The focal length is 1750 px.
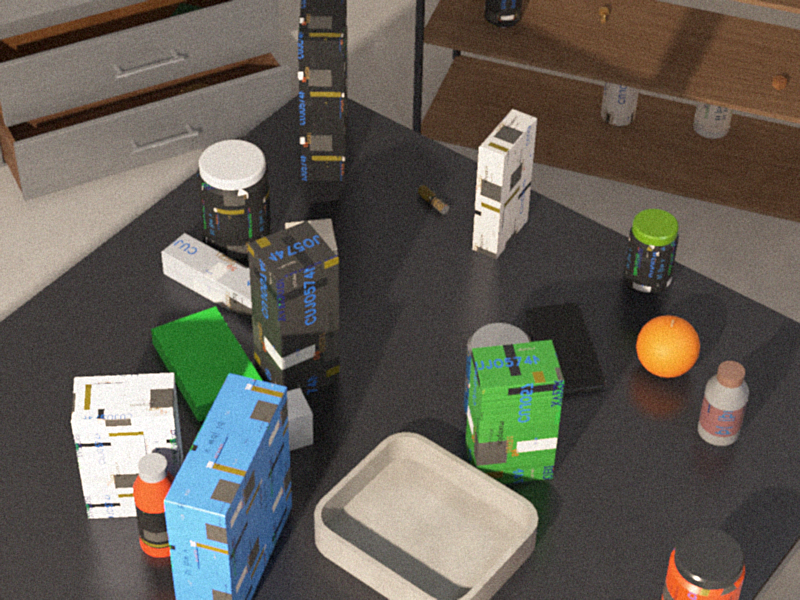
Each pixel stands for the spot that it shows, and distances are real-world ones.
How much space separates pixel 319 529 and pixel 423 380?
0.281 meters

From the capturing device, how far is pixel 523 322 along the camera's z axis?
2.158m

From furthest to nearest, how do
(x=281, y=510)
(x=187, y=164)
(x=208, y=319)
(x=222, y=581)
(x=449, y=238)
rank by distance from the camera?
(x=187, y=164)
(x=449, y=238)
(x=208, y=319)
(x=281, y=510)
(x=222, y=581)

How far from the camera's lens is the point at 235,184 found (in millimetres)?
2132

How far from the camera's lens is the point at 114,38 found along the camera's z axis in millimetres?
3137

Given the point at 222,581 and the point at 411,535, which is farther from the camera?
the point at 411,535

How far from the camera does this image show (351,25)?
3642 millimetres

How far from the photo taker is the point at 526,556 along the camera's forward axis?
1.899 m

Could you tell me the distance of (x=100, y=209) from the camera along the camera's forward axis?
127.07 inches

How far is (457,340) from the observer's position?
213.4cm

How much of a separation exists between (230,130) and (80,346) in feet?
4.225

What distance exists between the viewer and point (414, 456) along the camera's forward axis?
1.991 m

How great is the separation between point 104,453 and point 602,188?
1638 millimetres

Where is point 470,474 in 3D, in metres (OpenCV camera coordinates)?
(0.078, 0.193, 1.940)

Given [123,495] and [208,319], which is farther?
[208,319]

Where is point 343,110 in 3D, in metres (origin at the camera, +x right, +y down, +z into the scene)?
(-0.073, -0.244, 2.253)

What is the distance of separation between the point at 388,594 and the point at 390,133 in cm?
77.3

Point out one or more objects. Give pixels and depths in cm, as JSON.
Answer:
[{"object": "box", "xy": [504, 183], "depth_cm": 215.3}, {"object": "jar", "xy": [651, 251], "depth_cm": 214.0}]
